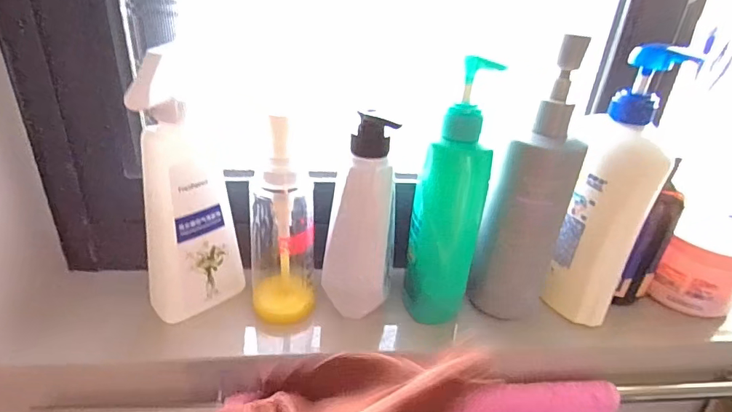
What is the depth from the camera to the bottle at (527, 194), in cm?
41.5
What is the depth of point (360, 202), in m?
0.376
